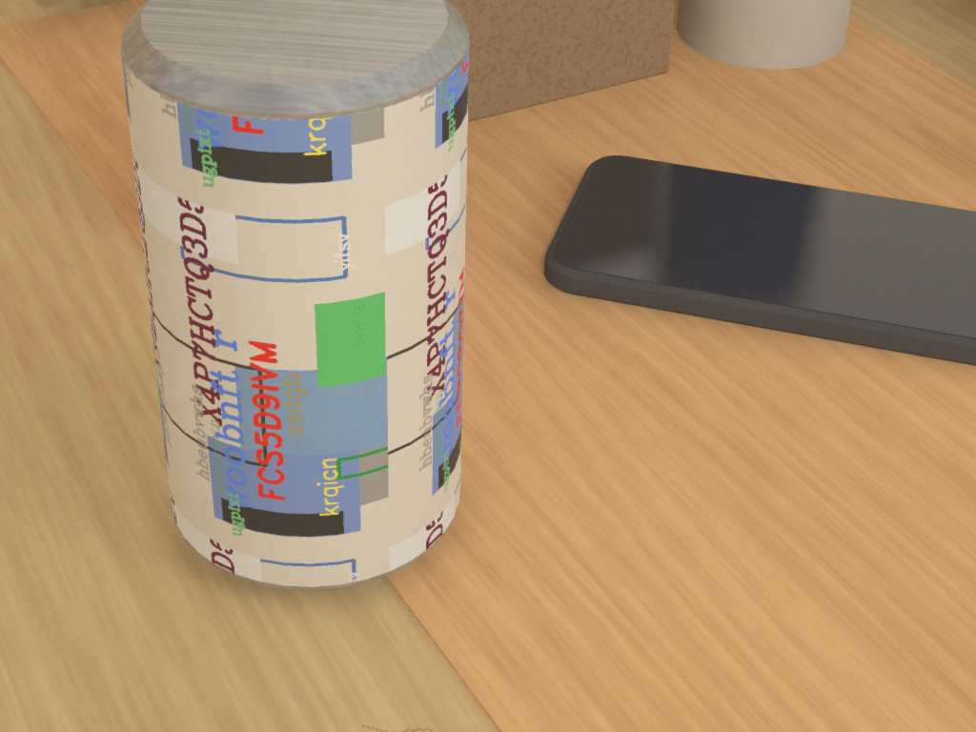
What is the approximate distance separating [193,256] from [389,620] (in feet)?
0.307

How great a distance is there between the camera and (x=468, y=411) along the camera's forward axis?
42.6 cm

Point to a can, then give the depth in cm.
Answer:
(304, 275), 32.0 cm

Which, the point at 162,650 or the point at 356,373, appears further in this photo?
the point at 162,650

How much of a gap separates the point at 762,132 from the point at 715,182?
0.052 metres

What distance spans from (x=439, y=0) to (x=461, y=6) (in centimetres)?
19.6

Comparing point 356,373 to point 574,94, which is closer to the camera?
point 356,373

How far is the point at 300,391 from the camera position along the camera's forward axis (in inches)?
13.20

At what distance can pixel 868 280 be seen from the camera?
464 mm

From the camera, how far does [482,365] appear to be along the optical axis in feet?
1.449

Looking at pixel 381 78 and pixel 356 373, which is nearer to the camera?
pixel 381 78

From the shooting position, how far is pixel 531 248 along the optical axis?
1.602ft

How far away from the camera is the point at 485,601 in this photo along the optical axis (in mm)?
371

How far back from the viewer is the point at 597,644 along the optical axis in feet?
1.185

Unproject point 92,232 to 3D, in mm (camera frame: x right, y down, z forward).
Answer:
(-114, -39, 491)

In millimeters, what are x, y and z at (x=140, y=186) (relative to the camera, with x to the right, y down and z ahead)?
(-67, -35, 330)

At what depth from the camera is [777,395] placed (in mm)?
434

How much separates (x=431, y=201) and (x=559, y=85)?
9.62 inches
